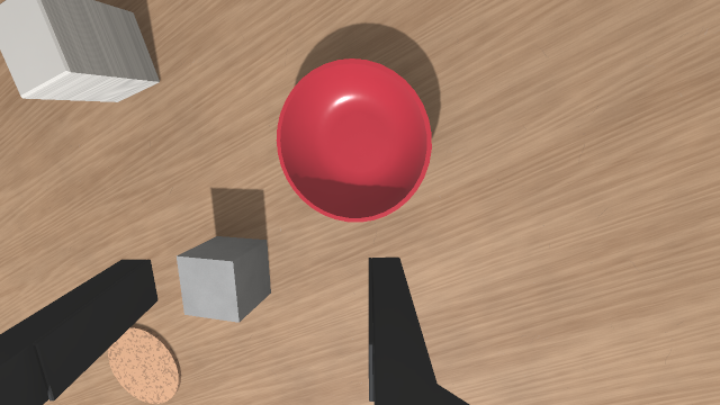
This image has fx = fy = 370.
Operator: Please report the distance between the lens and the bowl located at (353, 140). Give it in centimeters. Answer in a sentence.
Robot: Seen from the camera, the bowl located at (353, 140) lies at a depth of 26.7 centimeters.
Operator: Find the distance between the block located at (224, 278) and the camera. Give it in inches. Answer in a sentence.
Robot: The estimated depth of the block located at (224, 278) from the camera is 10.6 inches.
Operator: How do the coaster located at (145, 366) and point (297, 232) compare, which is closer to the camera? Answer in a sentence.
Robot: Looking at the coaster located at (145, 366) and point (297, 232), what sits nearer the lens is point (297, 232).
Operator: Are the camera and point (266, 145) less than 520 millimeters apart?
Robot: Yes.
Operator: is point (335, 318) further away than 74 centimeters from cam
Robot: No.
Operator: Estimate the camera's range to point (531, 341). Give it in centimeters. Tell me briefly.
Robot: The camera is separated from point (531, 341) by 27.0 centimeters.
